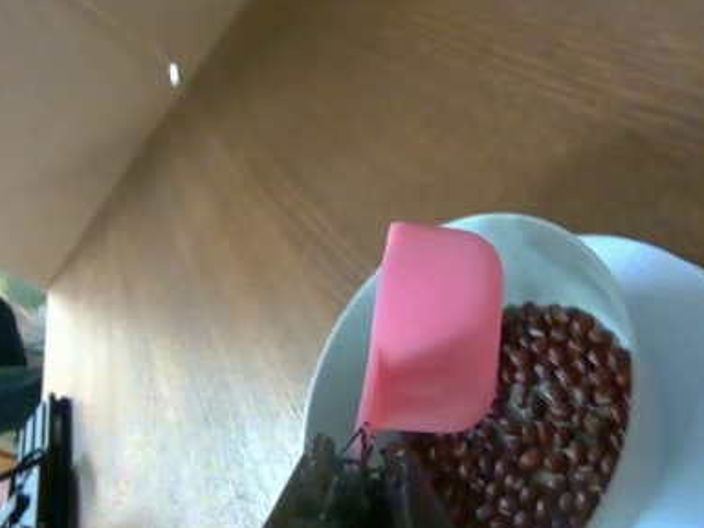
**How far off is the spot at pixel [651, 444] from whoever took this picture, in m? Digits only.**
0.151

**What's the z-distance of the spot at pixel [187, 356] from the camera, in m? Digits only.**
0.496

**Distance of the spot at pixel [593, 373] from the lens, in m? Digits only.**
0.187

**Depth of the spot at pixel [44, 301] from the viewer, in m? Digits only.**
0.920

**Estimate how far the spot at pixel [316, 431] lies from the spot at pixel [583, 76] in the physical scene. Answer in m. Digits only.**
0.233

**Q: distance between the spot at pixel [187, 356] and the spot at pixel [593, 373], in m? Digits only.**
0.377

